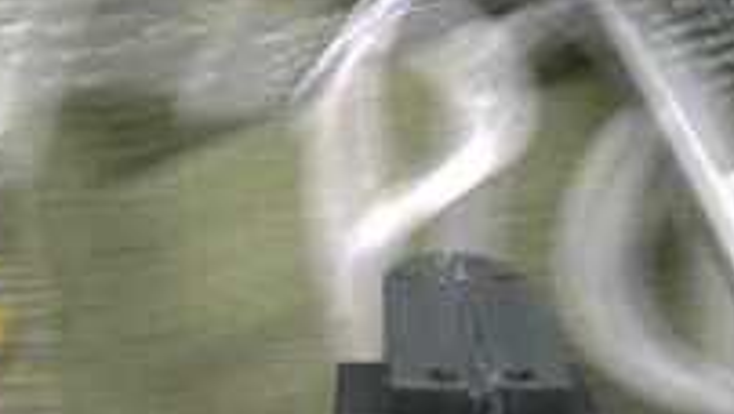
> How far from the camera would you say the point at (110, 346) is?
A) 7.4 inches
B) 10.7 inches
B
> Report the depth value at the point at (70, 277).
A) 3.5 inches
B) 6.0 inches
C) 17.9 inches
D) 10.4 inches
D
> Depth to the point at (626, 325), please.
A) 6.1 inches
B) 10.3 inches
B
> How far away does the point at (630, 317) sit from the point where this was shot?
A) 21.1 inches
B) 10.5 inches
B
